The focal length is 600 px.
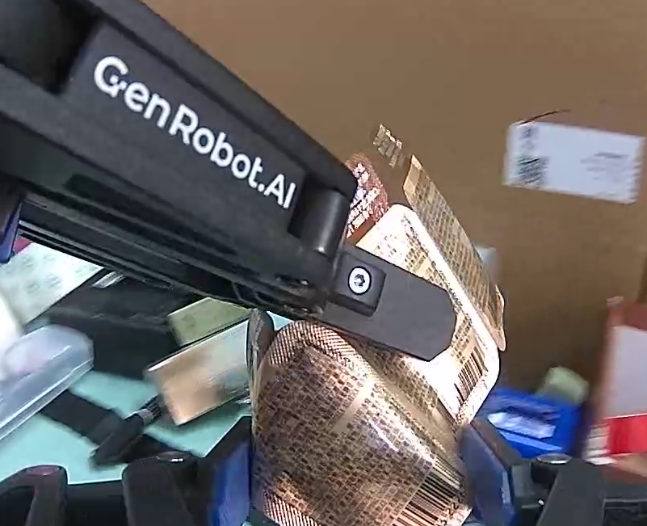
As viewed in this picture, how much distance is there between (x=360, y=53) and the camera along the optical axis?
367 millimetres

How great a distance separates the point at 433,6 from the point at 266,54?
12.0cm

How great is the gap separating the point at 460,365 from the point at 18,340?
313 mm

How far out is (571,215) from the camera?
1.110ft

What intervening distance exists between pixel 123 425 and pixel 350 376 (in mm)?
265

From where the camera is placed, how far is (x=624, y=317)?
31.9 cm

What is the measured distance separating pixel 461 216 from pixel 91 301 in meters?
0.26

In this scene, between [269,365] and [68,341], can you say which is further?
[68,341]

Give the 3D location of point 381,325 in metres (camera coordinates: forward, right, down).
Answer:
(0.116, 0.011, 0.012)

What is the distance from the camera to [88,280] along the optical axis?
17.11 inches

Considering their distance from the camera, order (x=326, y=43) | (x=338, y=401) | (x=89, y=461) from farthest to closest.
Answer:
(x=326, y=43) → (x=89, y=461) → (x=338, y=401)

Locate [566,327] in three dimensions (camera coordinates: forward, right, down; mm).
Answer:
(356, 153, 40)

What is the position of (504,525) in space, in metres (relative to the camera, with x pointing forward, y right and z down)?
(0.094, 0.031, 0.046)

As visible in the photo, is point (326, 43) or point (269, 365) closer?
point (269, 365)

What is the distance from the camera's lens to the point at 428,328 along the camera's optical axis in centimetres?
12.2

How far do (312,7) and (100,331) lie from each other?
10.06 inches

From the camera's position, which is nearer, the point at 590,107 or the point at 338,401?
the point at 338,401

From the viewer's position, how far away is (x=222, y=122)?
0.06 m

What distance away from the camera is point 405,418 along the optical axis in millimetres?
118

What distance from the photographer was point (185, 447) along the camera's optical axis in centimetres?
32.9

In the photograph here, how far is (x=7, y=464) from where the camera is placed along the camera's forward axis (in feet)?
0.95

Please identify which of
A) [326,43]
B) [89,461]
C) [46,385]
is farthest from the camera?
[326,43]

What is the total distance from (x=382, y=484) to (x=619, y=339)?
0.26 metres
